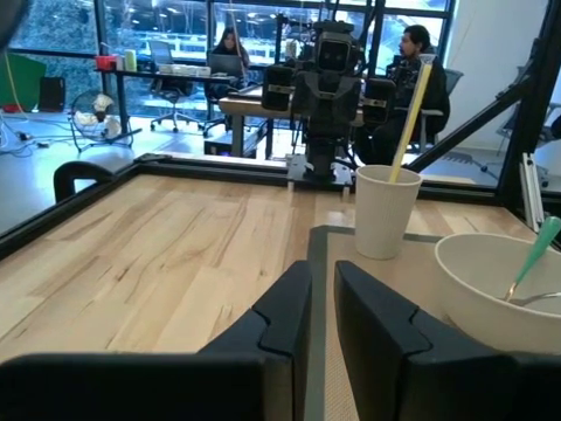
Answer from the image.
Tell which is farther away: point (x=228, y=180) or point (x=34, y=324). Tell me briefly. I'd go with point (x=228, y=180).
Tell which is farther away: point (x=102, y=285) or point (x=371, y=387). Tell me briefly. I'd go with point (x=102, y=285).
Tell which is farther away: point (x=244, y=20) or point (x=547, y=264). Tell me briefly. I'd go with point (x=244, y=20).
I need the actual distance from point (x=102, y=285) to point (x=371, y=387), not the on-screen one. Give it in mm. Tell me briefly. The distance is about 415 mm.
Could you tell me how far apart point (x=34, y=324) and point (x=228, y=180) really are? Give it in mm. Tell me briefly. About 478 mm, straight-line.
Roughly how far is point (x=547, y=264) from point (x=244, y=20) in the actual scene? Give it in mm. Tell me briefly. That's roughly 4561 mm.
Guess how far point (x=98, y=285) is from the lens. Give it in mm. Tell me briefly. Approximately 425 mm.
